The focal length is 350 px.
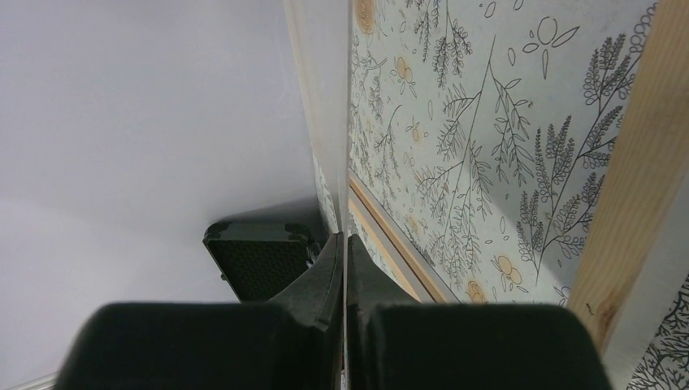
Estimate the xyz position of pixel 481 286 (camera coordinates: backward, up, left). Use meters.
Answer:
(-0.199, -0.050, -0.076)

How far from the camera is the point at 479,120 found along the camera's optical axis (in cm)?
15.9

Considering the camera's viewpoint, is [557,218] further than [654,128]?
Yes

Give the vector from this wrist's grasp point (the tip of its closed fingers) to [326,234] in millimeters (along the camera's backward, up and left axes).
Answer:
(-644, -61, 48)

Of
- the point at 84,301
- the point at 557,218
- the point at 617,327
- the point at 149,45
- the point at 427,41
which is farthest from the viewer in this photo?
the point at 84,301

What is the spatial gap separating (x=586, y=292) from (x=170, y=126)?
556 millimetres

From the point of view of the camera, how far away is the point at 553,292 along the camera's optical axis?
0.144 metres

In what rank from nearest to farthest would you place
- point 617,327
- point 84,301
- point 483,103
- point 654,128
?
1. point 654,128
2. point 617,327
3. point 483,103
4. point 84,301

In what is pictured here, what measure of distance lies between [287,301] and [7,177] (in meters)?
0.629

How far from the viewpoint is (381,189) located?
12.78 inches

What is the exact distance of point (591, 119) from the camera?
0.349ft

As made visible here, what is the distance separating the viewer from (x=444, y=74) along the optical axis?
176 mm

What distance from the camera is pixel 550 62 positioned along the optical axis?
114mm

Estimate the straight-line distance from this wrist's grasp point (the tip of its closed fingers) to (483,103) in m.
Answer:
0.085

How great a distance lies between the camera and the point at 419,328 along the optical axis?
0.104 feet

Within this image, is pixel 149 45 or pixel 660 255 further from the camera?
pixel 149 45

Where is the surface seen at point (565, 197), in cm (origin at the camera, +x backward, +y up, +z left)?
(-12.4, 0.1, -7.7)

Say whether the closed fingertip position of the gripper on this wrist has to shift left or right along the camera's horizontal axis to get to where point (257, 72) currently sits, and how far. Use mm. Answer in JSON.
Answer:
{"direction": "left", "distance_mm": 130}

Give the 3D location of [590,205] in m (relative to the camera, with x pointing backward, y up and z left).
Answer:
(-0.115, -0.002, -0.080)

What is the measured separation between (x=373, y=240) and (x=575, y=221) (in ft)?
0.881

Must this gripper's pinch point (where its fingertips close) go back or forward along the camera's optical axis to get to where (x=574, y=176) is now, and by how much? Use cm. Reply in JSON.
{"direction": "back", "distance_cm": 3.1}

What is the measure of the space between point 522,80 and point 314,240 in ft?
1.926

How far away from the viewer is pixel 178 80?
478 mm

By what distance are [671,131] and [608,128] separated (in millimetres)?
34

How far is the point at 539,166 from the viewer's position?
0.132 metres

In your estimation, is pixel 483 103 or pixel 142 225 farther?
pixel 142 225
